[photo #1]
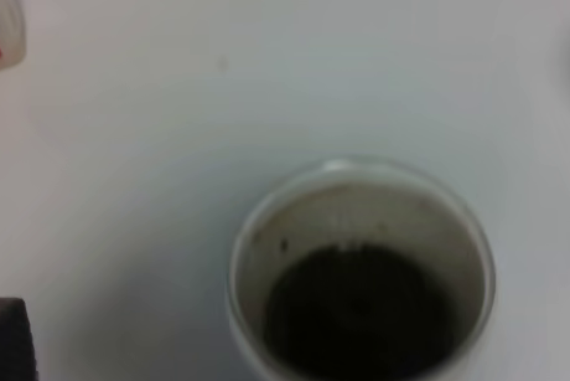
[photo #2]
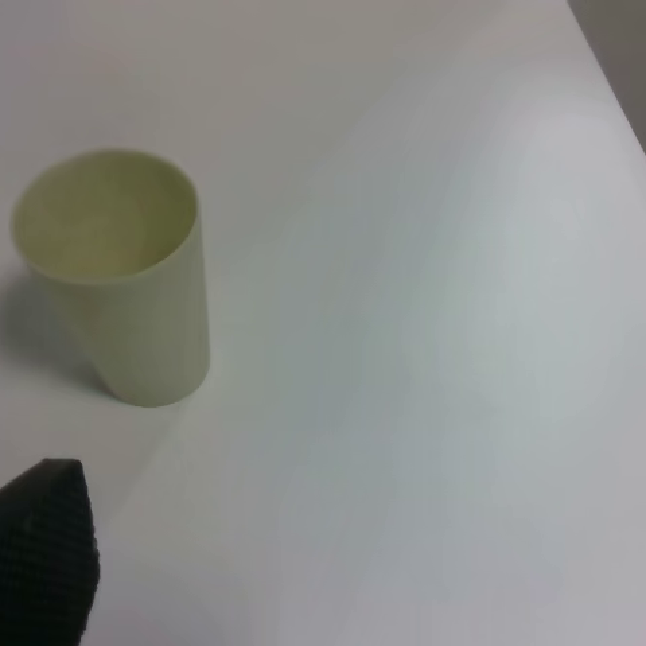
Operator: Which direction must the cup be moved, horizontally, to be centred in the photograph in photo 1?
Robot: left
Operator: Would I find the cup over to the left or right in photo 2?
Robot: left
